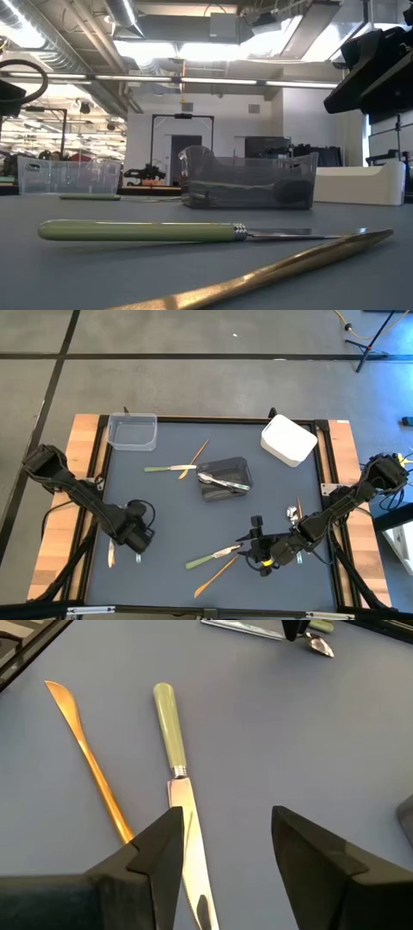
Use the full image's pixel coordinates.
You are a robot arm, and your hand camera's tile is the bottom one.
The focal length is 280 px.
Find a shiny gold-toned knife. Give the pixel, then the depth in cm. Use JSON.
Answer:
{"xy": [88, 757], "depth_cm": 21.4}

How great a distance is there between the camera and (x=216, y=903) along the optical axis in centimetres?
17.8

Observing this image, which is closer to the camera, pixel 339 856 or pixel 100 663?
pixel 339 856

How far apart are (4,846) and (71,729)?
103 mm

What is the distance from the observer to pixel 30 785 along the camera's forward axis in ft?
0.632

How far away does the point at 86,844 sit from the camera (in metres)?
0.179

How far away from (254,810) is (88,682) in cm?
19.6

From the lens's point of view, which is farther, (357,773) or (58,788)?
(357,773)

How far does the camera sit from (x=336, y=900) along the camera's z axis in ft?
0.213

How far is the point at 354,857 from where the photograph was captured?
6.7 centimetres

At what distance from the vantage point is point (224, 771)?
0.787 ft

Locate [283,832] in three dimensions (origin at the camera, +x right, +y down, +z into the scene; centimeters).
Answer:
(2.5, 1.9, 9.3)

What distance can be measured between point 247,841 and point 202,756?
0.270ft

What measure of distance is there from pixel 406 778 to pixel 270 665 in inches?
7.82

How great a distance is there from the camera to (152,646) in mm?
320

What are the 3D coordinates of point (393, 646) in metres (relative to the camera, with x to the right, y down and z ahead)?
(0.320, -0.220, 0.481)

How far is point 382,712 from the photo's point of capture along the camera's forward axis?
354 millimetres

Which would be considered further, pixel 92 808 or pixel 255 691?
pixel 255 691
